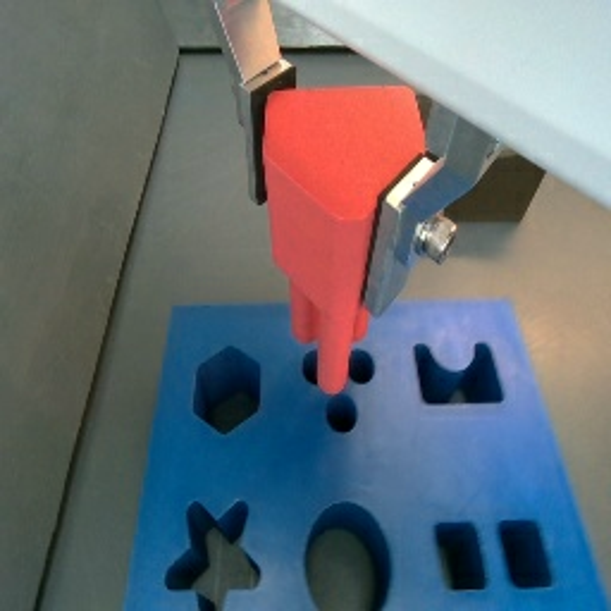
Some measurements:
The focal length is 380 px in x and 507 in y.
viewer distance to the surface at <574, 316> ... 0.31 m.
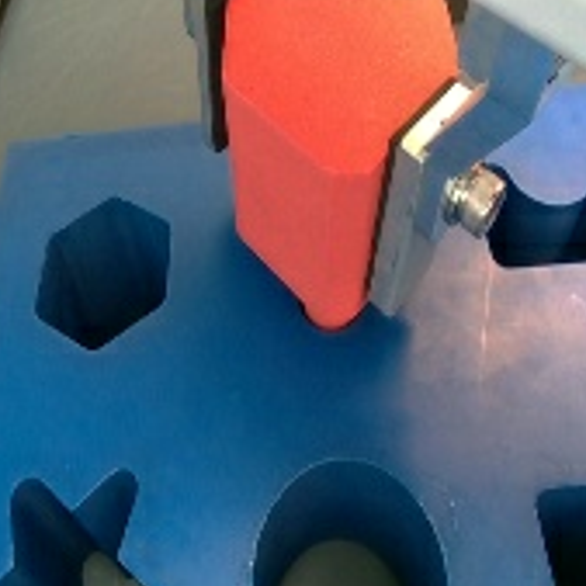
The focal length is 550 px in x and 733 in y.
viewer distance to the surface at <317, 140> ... 0.11 m.
